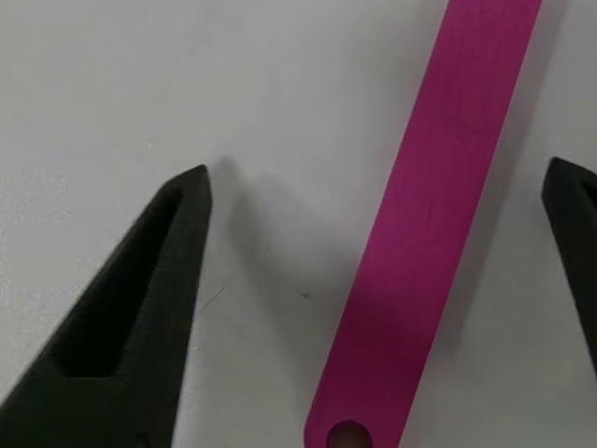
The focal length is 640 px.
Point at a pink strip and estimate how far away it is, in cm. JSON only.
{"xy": [378, 356], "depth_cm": 12.3}
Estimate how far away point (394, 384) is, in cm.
12.2
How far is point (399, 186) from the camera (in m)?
0.126
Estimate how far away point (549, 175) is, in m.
0.127
